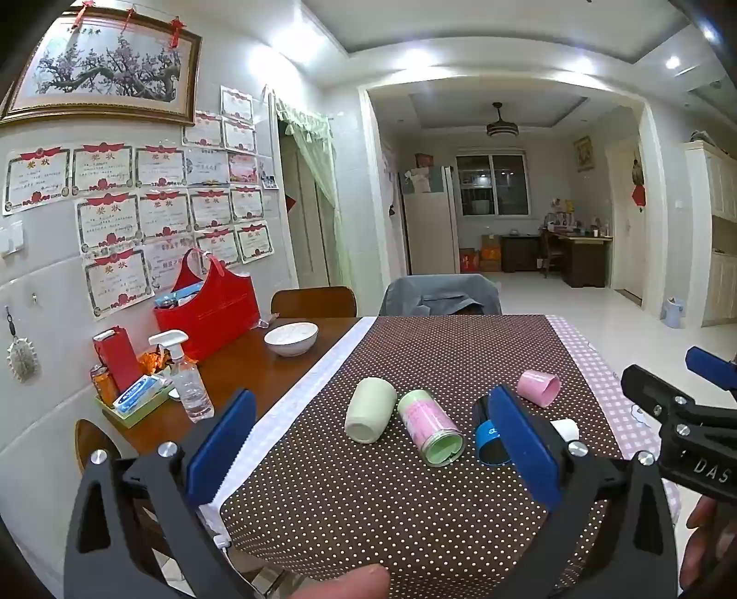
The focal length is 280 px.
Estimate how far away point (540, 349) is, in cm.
64.4
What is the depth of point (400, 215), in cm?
372.8
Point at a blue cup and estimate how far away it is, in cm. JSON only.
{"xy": [488, 438], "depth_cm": 34.2}
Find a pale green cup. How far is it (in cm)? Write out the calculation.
Location: (371, 410)
Edges: (350, 401), (390, 419)
Apparent span = √((390 − 350)² + (419 − 401)²) = 44 px
True span ≈ 7.3 cm
Depth = focal length × true span ÷ apparent span = 280 × 7.3 ÷ 44 = 46.5 cm
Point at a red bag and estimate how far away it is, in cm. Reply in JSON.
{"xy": [210, 314], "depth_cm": 87.9}
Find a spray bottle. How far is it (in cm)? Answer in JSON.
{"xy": [187, 378], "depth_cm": 50.2}
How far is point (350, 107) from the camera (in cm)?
221.7
